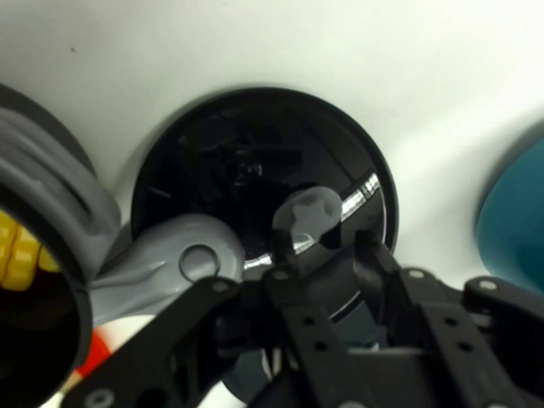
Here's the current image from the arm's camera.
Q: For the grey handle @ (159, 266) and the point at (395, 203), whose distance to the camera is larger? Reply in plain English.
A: I think the point at (395, 203).
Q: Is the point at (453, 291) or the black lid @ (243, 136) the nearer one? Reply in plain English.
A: The nearer one is the point at (453, 291).
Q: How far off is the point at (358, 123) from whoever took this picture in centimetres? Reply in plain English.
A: Maybe 20.3 cm.
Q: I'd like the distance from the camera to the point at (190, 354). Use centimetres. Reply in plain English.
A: Maybe 9.9 cm.
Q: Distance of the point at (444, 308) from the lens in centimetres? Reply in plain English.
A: 10.5 cm from the camera.
